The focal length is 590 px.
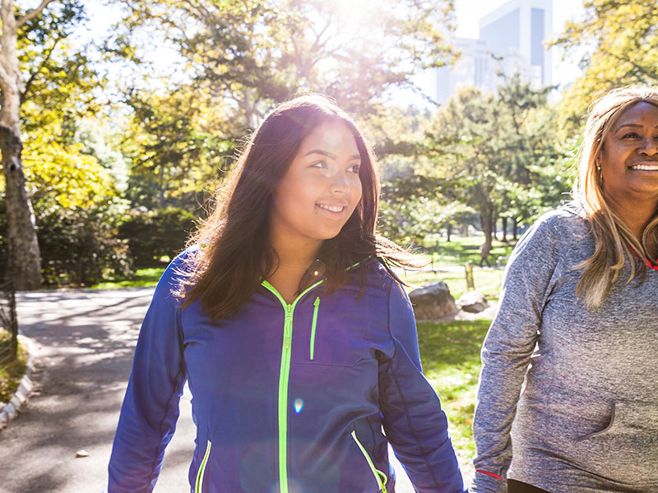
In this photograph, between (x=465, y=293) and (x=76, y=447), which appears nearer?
(x=76, y=447)

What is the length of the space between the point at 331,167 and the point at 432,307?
11.3 meters

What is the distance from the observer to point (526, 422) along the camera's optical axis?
82.8 inches

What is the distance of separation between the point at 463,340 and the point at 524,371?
8780mm

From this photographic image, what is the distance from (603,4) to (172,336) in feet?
73.2

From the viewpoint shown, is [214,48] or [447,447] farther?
[214,48]

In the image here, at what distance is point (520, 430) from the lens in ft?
6.95

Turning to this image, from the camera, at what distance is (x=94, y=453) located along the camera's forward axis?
5510 millimetres

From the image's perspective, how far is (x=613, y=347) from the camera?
1.96 metres

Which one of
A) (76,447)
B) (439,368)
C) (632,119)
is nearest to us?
(632,119)

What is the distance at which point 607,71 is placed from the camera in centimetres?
2358

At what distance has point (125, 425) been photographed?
6.24ft

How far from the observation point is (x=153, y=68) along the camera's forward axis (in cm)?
2104

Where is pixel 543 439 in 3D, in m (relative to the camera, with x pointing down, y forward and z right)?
(0.67, 2.05, 0.74)

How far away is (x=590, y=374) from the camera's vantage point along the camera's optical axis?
1975 millimetres

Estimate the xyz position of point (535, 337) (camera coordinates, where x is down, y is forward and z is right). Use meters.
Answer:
(0.32, 2.11, 0.74)

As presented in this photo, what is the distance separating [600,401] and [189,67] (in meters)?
18.6

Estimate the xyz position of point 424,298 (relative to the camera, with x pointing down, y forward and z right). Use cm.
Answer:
(114, 1290, 210)

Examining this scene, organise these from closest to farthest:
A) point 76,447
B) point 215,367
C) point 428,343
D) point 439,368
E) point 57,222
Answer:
point 215,367 < point 76,447 < point 439,368 < point 428,343 < point 57,222

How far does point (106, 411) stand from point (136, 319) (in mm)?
7046

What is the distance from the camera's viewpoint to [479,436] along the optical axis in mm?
2024

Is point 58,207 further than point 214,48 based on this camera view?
Yes

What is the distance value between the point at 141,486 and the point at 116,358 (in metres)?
8.17
